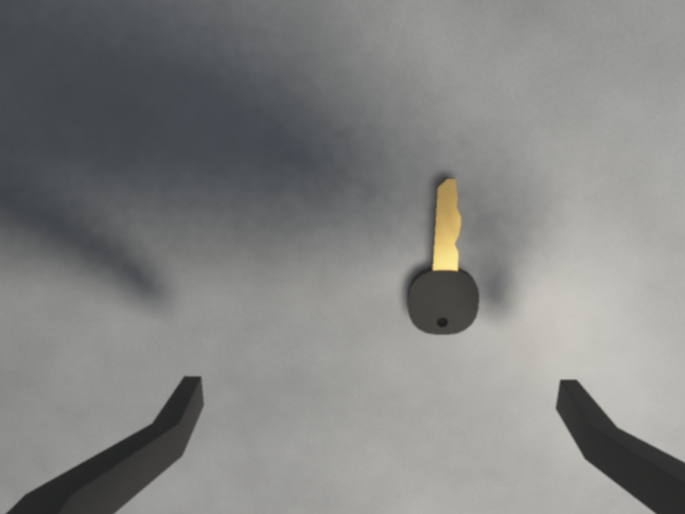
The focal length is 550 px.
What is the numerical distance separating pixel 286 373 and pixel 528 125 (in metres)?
0.12

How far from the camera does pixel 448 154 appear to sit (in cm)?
17.9

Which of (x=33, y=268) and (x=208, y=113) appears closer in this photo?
(x=208, y=113)

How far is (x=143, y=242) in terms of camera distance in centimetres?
19.3

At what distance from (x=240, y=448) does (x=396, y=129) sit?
0.14 meters

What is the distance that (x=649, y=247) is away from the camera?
18.7cm

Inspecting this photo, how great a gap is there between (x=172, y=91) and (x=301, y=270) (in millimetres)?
72

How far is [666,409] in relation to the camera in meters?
0.21

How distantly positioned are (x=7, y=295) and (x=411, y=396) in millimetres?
152

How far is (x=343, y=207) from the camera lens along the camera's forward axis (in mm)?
186

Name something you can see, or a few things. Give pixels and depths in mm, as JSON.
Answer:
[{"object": "key", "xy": [444, 276], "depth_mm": 189}]

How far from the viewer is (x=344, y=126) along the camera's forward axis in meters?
0.18

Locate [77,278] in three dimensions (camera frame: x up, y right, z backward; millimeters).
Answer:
(-7, -94, -198)

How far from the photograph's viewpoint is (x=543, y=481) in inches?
8.73

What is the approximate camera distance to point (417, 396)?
0.21 m

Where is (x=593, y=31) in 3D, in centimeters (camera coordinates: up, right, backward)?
(6.8, 7.6, -16.5)
